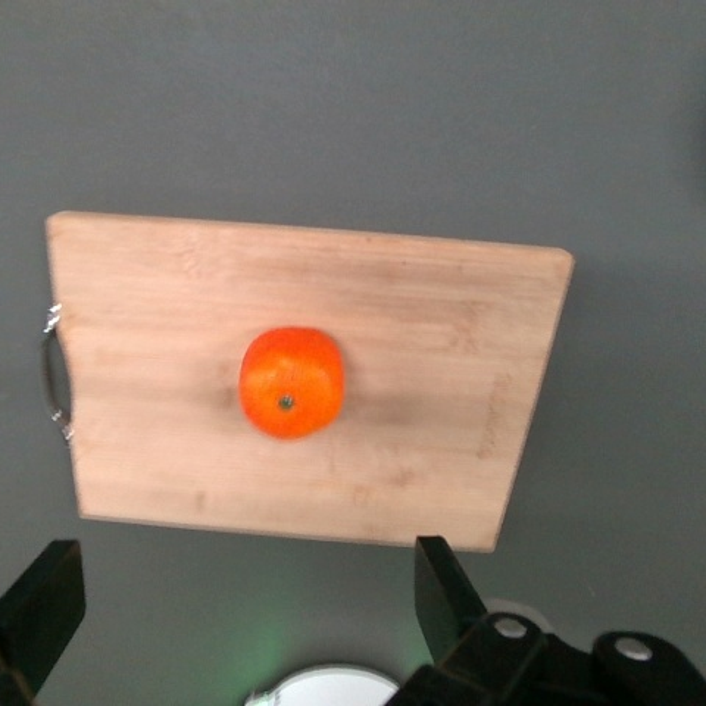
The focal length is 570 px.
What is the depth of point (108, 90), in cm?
33.9
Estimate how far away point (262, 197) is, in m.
0.360
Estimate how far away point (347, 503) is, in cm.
43.8
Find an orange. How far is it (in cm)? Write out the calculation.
Location: (290, 383)
Edges: (291, 327), (291, 439)
Apparent size = 439 - 327 = 112 px
Actual size ~ 7.1 cm
Depth = focal length * actual size / apparent size = 570 * 7.1 / 112 = 36.1 cm
